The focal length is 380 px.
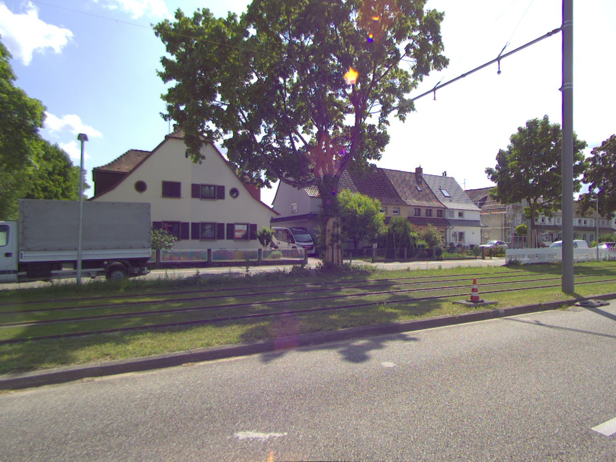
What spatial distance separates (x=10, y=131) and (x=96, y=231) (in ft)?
12.1

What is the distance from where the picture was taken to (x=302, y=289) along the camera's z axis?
1136cm

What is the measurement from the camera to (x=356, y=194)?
3570 centimetres

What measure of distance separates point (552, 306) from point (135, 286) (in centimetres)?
1154

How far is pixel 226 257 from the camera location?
23281 millimetres

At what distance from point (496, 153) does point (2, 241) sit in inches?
1102

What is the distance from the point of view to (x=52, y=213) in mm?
12493

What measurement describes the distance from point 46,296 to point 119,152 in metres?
21.4

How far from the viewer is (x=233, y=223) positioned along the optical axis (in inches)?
1174

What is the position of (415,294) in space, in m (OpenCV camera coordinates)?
(3.01, 1.69, 10.44)

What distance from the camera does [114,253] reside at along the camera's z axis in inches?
521

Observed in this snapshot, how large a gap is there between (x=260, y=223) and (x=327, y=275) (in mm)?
16389

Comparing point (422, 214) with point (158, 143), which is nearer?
point (158, 143)

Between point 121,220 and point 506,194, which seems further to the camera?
point 506,194

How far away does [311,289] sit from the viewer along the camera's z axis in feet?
37.3

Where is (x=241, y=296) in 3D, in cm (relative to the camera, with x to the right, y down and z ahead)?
(-179, 170, 1027)

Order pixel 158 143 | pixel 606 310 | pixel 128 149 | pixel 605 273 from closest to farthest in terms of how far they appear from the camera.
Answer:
pixel 606 310, pixel 605 273, pixel 158 143, pixel 128 149

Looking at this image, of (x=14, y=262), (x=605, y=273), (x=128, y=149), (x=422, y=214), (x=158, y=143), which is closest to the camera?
(x=14, y=262)

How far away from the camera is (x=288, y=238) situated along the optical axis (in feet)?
115

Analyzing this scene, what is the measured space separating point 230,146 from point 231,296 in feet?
29.7

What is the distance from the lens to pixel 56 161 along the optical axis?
3870 cm

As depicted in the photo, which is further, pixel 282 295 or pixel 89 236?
pixel 89 236

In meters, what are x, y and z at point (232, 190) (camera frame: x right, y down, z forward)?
(-6.16, -3.18, 31.31)
